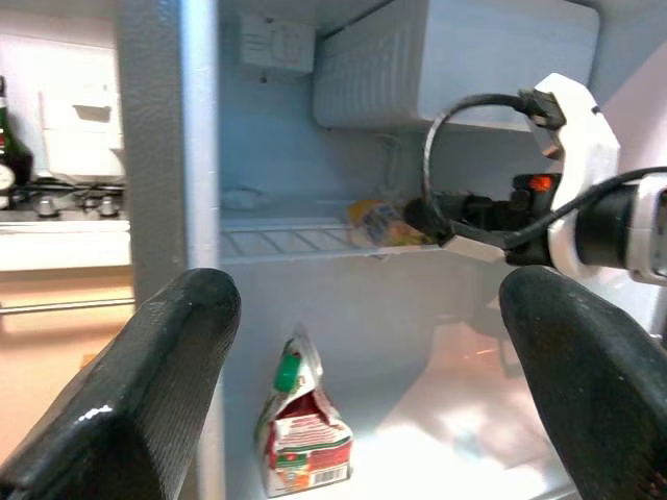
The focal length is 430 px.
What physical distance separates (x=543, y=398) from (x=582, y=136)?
20.9 cm

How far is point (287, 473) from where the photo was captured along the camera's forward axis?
32.5cm

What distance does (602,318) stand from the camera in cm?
7.0

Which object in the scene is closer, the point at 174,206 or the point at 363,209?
the point at 174,206

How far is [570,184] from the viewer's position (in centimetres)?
24.0

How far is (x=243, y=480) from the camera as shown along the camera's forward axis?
320 millimetres

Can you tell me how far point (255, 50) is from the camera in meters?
0.454

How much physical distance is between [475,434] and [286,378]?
0.609 ft

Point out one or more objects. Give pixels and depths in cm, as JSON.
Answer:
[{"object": "carton", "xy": [302, 443], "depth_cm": 32.8}]

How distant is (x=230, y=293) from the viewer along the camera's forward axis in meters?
0.094

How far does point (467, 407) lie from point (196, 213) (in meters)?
0.347

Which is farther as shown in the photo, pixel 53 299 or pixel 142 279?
pixel 53 299

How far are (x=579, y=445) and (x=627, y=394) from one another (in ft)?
0.055

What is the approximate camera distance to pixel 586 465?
0.071 m

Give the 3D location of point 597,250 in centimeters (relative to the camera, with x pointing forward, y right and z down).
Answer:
(23.6, 14.8, -0.2)

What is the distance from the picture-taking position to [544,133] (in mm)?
256

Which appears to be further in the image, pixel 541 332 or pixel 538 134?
pixel 538 134

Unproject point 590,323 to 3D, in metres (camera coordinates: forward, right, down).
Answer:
(0.071, 0.043, 0.012)
